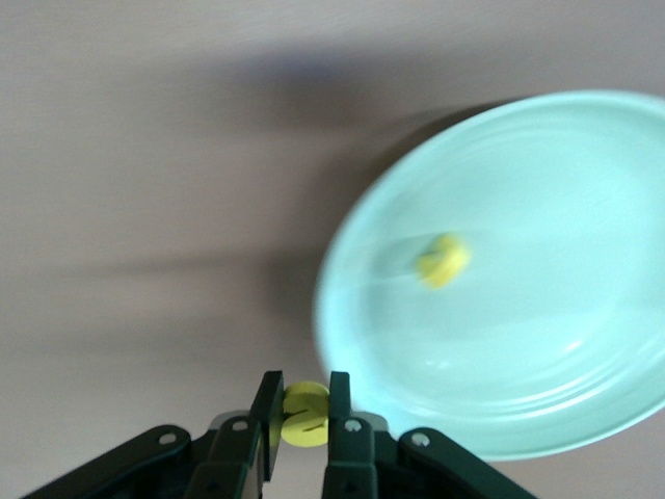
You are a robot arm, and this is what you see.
**Question:** Determine whether the point @ 304,416 is positioned farther from the camera than the green plate @ 540,343. (Y/N)
**Answer:** N

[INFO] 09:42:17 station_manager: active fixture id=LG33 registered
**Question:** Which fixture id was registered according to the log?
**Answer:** LG33

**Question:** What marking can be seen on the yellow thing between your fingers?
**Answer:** Thin dark lines

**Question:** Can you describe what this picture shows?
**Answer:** A black gripper holds a small yellow object beside a pale turquoise plate with another small yellow piece on it, all above a plain greyish surface.

**Question:** Say the depth of point 389,243. Round it. Don't use digits.
**Answer:** eight inches

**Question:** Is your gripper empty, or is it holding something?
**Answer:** It is holding a small yellow object between its two fingers.

